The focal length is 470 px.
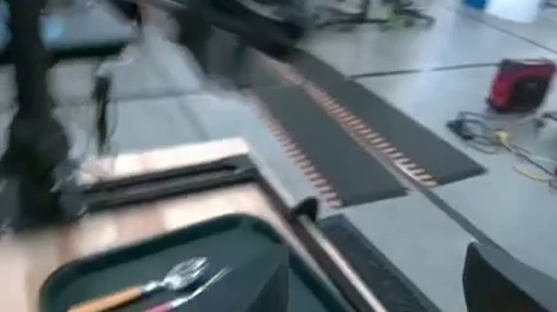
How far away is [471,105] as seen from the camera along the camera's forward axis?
380.3 centimetres

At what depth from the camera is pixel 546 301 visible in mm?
69

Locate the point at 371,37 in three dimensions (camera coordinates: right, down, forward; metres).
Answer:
(1.034, -1.303, 5.167)

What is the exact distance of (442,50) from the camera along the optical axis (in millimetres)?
4982

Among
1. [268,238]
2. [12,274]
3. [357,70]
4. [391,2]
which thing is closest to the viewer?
[12,274]

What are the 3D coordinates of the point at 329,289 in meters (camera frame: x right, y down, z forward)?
(0.079, 0.204, 0.704)

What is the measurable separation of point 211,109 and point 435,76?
2224 mm

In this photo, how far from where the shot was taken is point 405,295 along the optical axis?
107.9cm

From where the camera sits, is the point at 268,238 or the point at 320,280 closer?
the point at 320,280

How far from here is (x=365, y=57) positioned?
4546 mm

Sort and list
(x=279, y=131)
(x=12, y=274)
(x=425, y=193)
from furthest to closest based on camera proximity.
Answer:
(x=279, y=131), (x=425, y=193), (x=12, y=274)

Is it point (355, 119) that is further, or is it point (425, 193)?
point (355, 119)

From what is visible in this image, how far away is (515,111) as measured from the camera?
3.692 m

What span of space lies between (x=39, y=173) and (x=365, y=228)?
1795mm

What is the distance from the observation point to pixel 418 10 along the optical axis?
584.7 centimetres

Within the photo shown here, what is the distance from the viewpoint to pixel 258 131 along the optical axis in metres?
3.126

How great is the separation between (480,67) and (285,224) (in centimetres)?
448.0

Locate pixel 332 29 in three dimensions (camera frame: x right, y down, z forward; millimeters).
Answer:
(617, -1403, 5304)

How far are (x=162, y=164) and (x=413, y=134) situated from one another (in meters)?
2.643

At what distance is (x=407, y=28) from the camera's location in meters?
5.545

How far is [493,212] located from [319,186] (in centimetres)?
99.8

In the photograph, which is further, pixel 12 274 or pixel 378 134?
pixel 378 134

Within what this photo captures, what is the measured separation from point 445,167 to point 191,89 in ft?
6.276
